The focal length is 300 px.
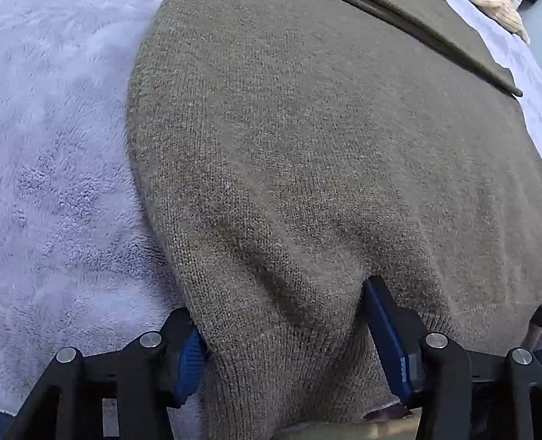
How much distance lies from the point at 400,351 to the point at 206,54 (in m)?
0.141

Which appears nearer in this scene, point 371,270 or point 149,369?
point 149,369

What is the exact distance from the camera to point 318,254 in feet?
0.359

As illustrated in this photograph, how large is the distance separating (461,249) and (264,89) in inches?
5.33

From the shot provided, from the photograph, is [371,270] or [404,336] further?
[371,270]

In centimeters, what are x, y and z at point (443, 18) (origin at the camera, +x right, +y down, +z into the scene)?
(24.1, -28.6, 30.7)

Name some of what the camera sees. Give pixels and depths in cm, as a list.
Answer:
- sweater [317, 143]: 12.9 cm

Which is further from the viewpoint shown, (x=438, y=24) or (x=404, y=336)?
(x=438, y=24)

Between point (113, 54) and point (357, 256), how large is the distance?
0.450 feet

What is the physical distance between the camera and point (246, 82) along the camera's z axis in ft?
0.422

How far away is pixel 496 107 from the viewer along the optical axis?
0.246 m

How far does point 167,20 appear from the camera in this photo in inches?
4.77

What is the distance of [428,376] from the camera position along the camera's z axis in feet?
0.208

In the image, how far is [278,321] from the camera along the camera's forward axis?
9.6 cm

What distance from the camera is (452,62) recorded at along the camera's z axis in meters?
0.244

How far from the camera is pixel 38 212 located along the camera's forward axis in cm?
8.5

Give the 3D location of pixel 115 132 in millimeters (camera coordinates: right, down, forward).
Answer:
(-60, -33, 102)

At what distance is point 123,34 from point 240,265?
11.9 cm
